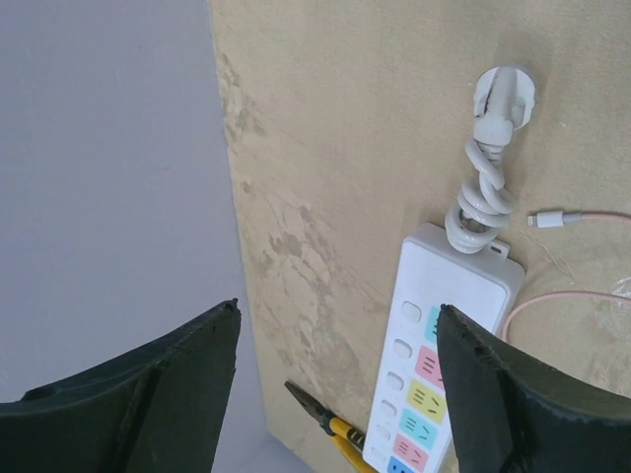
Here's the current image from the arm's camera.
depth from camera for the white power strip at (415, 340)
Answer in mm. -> 316 millimeters
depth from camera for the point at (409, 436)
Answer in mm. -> 377 millimeters
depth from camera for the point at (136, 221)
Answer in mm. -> 390 millimeters
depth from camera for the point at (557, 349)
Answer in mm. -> 269 millimeters
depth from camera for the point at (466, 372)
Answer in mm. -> 104 millimeters
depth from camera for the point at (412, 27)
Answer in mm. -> 247 millimeters
